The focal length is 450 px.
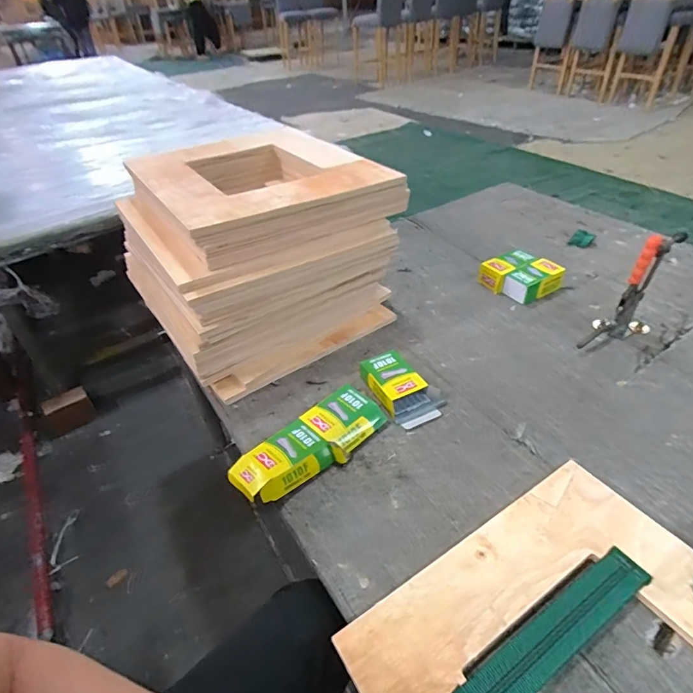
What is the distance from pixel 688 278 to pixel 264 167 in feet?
3.231

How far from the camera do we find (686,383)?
798 millimetres

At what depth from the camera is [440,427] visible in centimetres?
74.9

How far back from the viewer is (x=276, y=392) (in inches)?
32.30

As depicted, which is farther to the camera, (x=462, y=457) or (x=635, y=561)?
(x=462, y=457)

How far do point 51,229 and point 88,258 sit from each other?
1181mm

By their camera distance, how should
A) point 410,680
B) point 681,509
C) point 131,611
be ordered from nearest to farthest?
1. point 410,680
2. point 681,509
3. point 131,611

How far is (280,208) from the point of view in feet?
2.358

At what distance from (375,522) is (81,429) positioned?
4.086 ft

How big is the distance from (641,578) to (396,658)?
0.305 m

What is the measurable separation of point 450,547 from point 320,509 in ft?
0.599

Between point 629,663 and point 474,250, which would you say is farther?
point 474,250

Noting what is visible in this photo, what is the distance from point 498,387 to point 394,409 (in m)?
0.196

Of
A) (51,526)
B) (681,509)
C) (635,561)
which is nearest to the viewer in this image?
(635,561)

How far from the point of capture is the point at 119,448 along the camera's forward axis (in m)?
1.411

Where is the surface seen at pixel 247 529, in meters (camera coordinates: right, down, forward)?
(-0.261, 0.479, 1.183)

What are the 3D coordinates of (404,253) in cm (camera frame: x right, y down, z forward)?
(15.0, -24.3, 117.4)

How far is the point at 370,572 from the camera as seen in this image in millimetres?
577

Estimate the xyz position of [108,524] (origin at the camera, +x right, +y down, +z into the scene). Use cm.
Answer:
(-64.1, 47.9, 120.1)

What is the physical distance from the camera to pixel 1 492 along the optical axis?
4.307 ft

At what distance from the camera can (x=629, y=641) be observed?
0.509 m

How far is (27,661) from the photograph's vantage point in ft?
1.102
